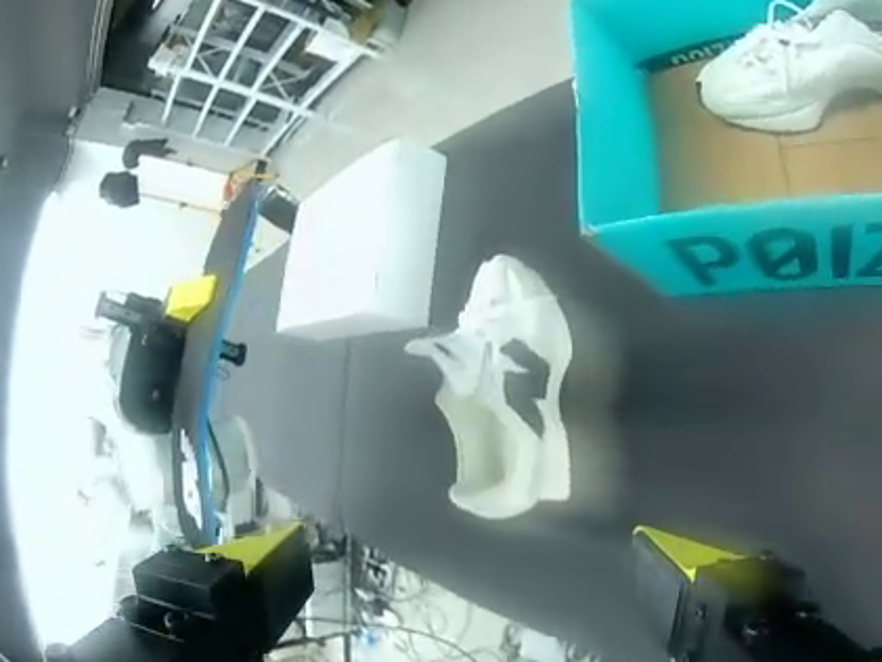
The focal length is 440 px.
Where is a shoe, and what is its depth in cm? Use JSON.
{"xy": [505, 357], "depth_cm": 43.5}
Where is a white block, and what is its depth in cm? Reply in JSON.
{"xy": [367, 231], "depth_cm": 61.5}
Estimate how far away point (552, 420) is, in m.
0.45
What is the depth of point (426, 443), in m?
0.62
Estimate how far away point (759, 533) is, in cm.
30.4
